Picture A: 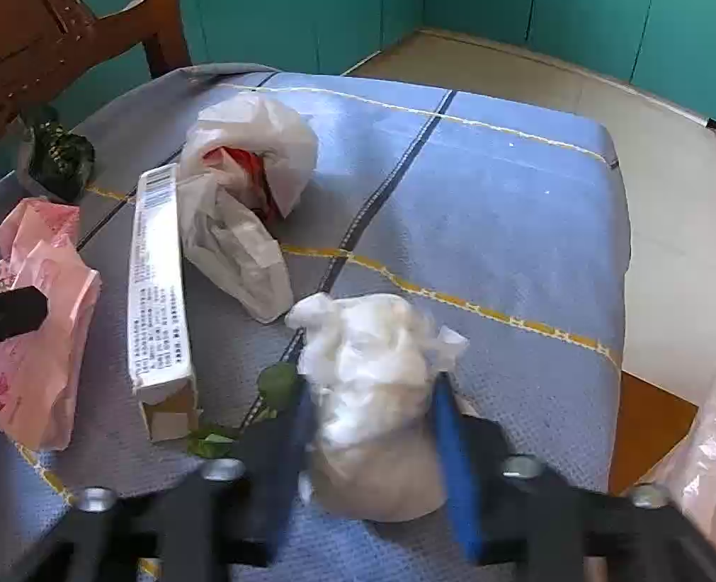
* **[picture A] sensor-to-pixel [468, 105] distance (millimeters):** 295
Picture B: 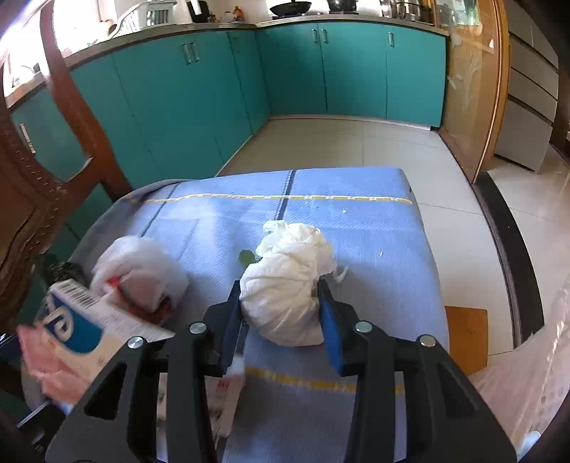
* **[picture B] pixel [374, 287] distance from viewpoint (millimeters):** 132
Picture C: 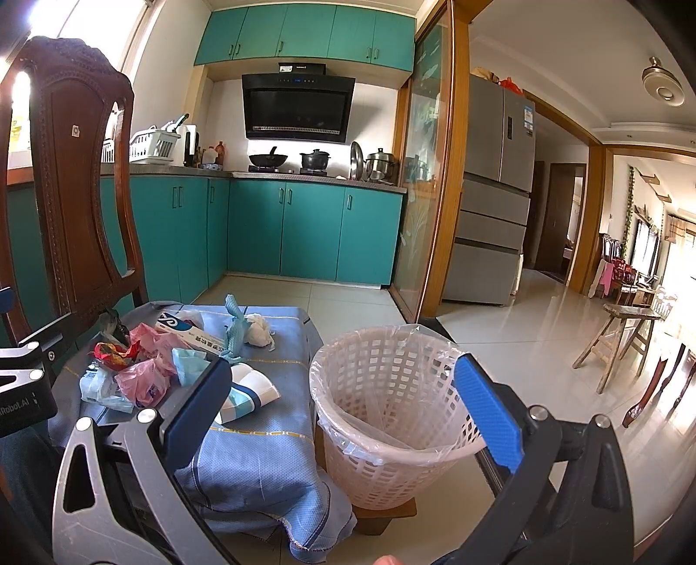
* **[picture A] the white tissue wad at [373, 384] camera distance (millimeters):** 108
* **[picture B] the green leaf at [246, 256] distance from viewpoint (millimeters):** 169
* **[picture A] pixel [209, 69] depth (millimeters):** 349
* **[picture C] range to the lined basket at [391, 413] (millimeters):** 470
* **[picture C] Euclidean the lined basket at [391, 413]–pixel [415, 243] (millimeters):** 1255
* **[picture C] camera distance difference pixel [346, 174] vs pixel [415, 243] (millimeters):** 561
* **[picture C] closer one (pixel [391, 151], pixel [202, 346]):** pixel [202, 346]
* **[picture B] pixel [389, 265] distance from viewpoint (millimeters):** 141
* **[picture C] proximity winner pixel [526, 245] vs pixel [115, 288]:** pixel [115, 288]
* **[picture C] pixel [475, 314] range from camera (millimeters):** 1786
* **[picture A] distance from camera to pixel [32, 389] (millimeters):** 129
